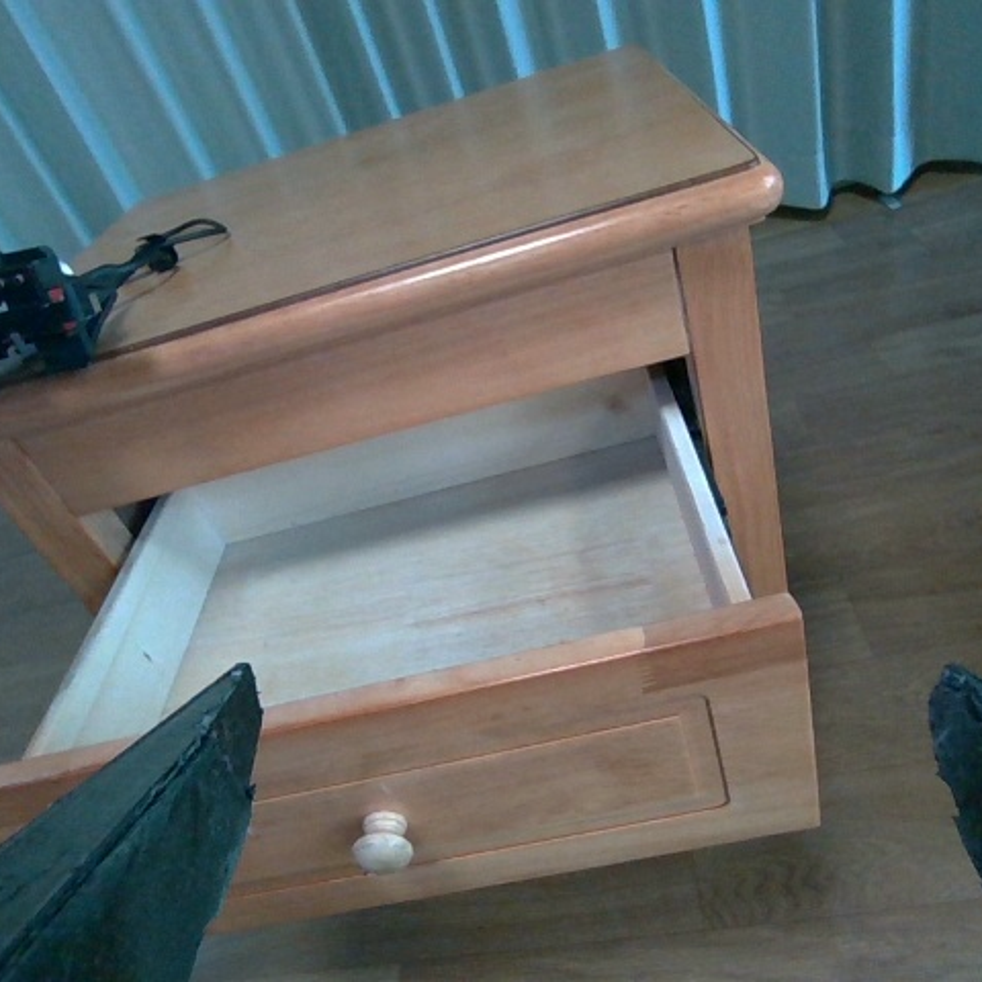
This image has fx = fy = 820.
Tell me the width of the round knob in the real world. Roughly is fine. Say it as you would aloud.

two centimetres

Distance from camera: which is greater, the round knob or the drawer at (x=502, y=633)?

the drawer

